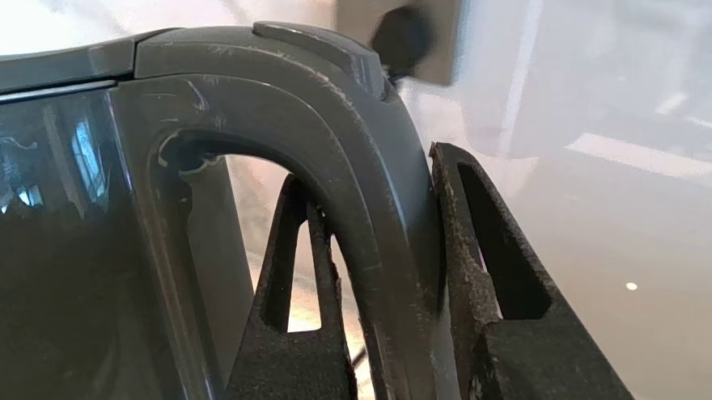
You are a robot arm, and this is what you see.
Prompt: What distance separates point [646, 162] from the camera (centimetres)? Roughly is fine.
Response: 29 cm

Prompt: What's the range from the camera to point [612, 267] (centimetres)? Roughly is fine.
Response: 33 cm

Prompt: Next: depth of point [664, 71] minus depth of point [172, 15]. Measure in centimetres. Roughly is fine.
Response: -13 cm

